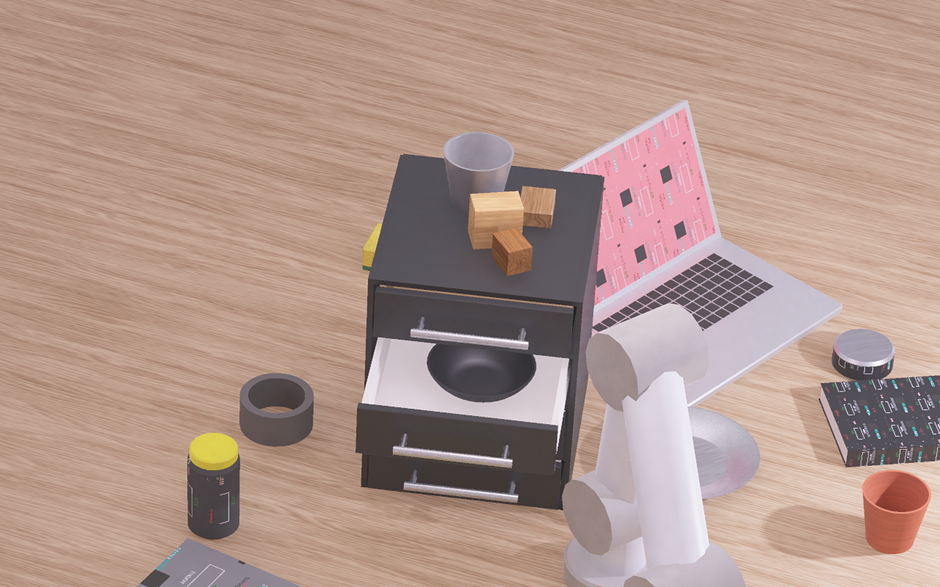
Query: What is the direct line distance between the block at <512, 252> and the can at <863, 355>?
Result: 0.66 m
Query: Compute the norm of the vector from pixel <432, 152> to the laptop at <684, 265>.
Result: 0.46 m
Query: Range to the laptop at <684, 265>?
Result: 4.97 m
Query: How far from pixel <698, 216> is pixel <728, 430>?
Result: 0.45 m
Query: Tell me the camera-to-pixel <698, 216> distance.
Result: 5.00 m
